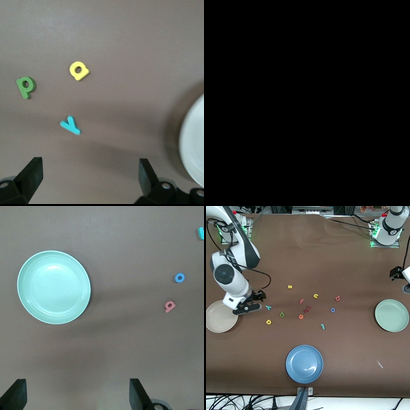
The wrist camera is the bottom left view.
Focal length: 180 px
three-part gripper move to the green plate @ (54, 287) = Left: 9 cm; up: 11 cm; forward: 33 cm
